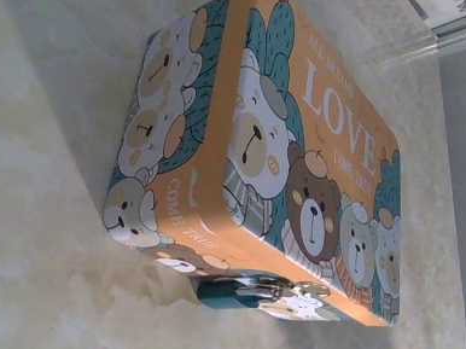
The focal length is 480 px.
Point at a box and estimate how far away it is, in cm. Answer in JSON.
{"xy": [258, 163], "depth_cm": 18.8}
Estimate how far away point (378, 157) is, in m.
0.285
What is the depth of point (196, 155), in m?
0.188
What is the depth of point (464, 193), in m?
0.744
